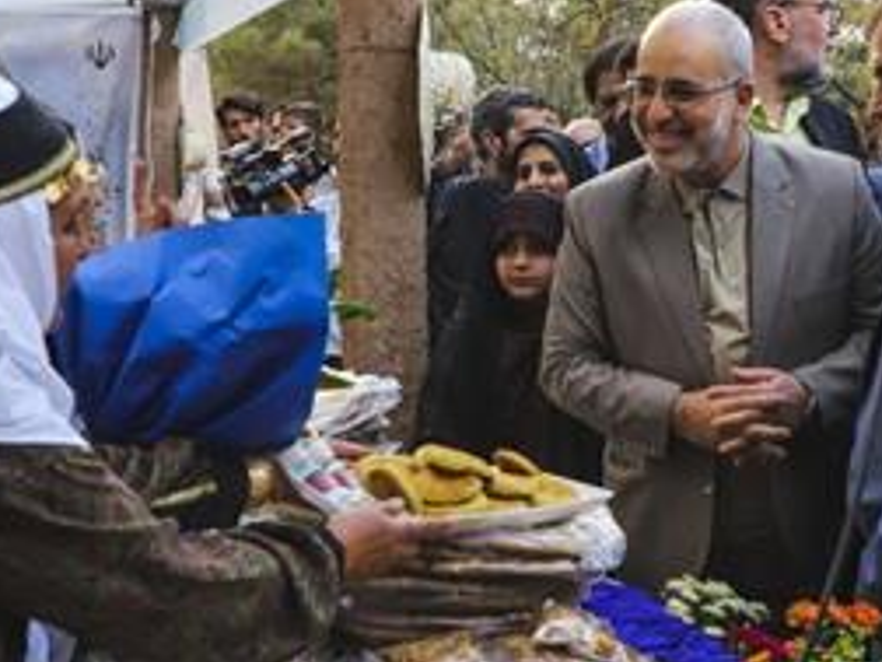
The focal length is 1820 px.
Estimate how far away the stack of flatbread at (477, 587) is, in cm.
237.9
